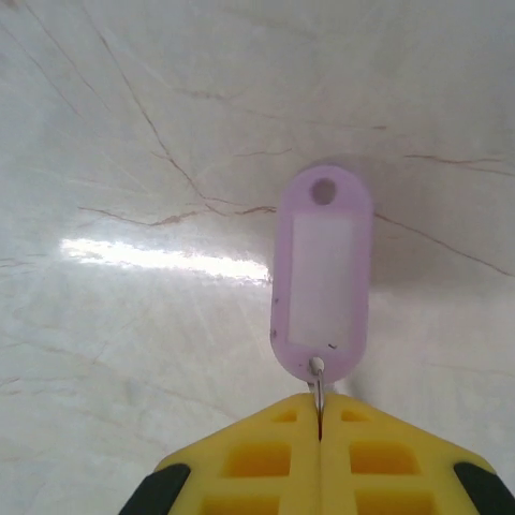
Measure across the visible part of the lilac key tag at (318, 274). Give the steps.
True span ≈ 2.2 cm
Edge pixels: (273, 272), (369, 277)
Span in the image = √((369 − 273)² + (277 − 272)²) = 96 px
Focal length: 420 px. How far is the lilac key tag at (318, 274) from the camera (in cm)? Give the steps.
Depth = focal length × true span ÷ span in the image = 420 × 2.2 ÷ 96 = 9.6 cm
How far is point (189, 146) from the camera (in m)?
0.10
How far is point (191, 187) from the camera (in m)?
0.10
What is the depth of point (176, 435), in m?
0.14
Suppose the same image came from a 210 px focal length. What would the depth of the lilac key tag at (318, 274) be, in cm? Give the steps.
Depth = focal length × true span ÷ span in the image = 210 × 2.2 ÷ 96 = 4.8 cm
